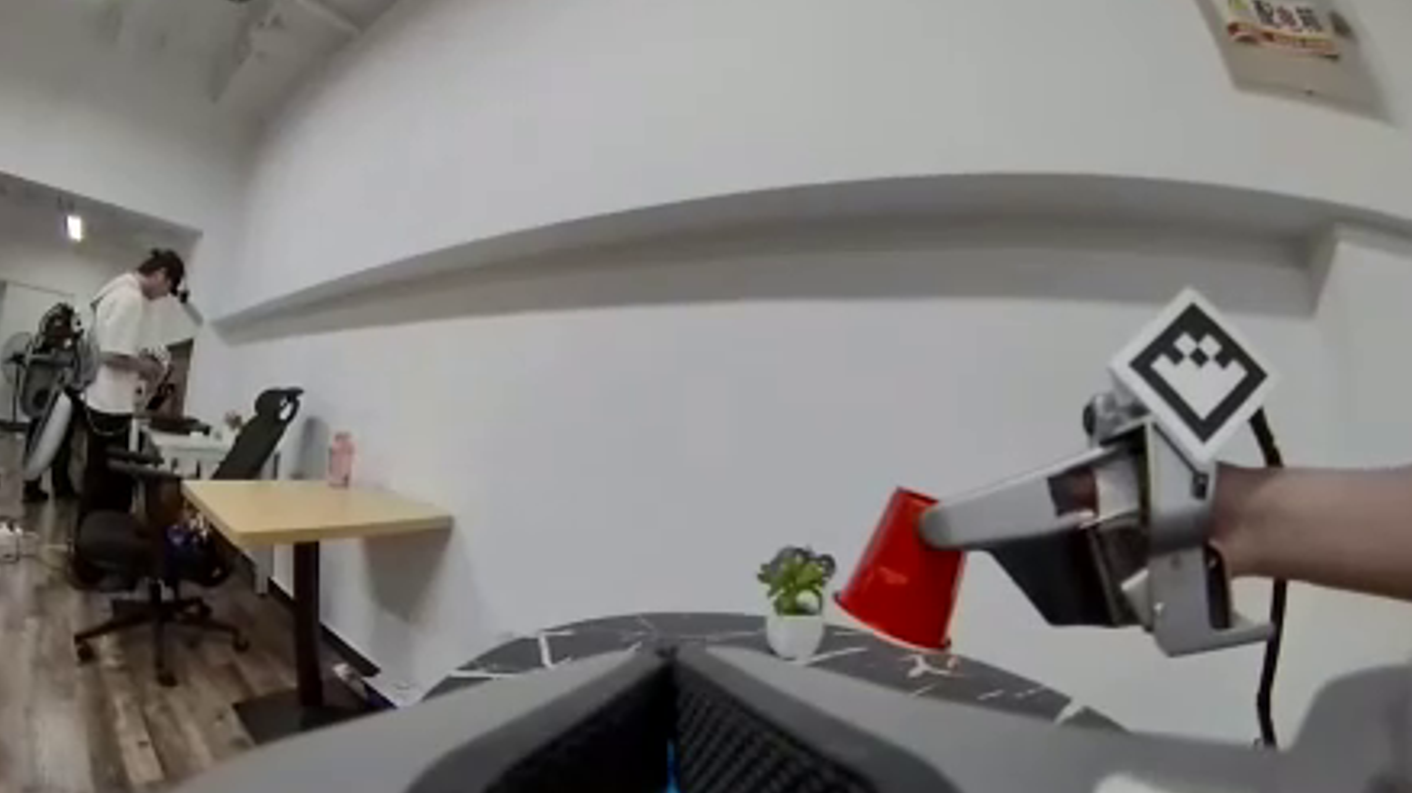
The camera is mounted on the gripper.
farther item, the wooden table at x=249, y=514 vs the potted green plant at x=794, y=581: The wooden table.
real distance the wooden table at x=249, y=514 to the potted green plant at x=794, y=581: 121.1 cm.
